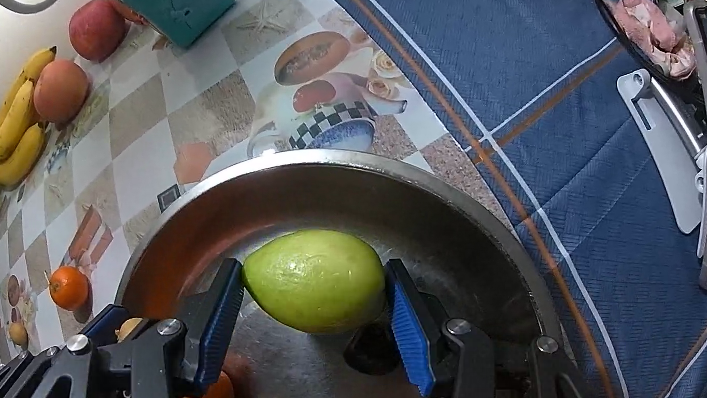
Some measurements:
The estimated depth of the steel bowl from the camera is 5.8 in.
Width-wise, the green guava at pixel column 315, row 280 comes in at 2.0 in.
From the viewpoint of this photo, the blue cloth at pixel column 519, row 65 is 6.1 in away.
